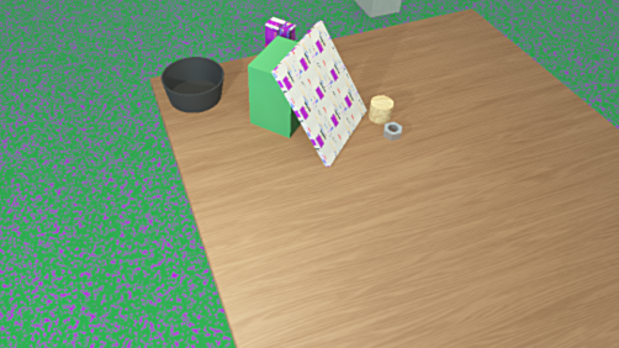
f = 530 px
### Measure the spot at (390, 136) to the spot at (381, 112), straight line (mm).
51 millimeters

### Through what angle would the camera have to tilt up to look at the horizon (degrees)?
48 deg

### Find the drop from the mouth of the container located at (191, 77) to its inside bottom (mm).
51 millimeters

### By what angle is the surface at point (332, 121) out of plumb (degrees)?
33 deg

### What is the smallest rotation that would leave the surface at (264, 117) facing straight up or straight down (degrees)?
90 deg

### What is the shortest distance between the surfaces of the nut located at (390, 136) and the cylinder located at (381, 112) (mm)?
16 millimeters

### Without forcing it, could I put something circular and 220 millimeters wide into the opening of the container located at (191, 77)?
No

